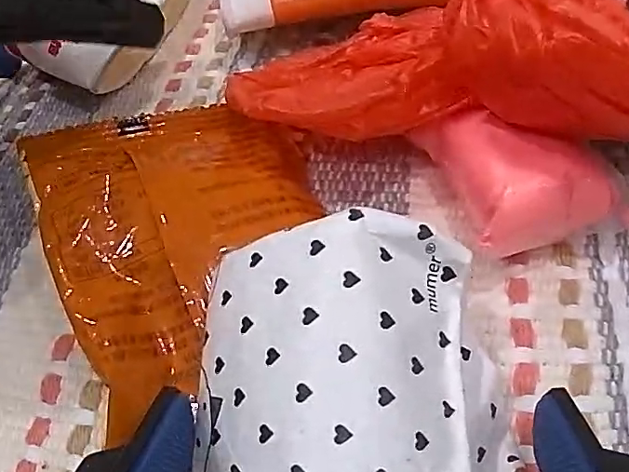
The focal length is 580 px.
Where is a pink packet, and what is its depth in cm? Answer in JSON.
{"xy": [517, 184], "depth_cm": 13.6}
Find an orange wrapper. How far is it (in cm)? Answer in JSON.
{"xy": [147, 220], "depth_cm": 13.4}
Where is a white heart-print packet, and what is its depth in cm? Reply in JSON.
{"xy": [341, 433], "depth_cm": 9.5}
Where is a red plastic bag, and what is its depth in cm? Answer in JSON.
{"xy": [507, 63], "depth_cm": 13.0}
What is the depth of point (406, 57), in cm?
16.0
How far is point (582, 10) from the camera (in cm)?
11.9
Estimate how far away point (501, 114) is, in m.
0.14
